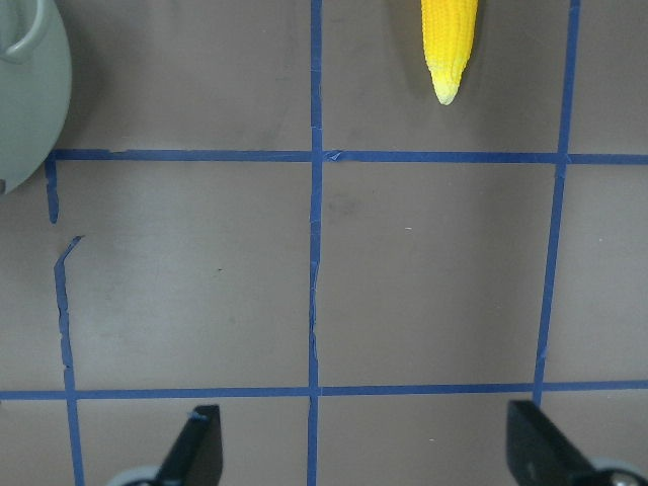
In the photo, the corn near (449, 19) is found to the right of the gripper.
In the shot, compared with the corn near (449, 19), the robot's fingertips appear lower.
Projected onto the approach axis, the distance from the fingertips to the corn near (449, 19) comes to 25.2 centimeters.
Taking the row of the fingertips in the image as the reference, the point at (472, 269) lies above it.
